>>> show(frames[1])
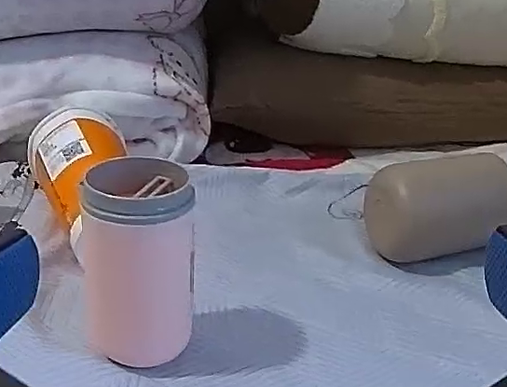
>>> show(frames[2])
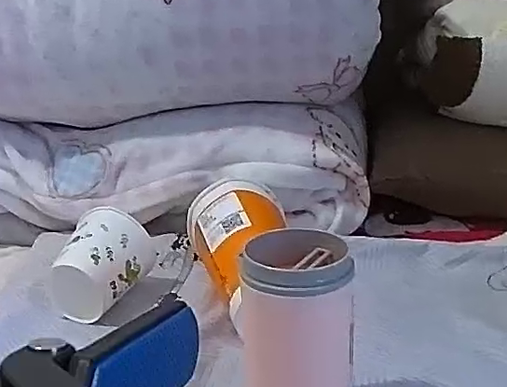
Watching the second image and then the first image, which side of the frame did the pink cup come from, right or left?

Right

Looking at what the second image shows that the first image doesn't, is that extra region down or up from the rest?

Up

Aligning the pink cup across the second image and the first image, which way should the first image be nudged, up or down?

Down

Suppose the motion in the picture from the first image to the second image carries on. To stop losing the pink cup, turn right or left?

Right

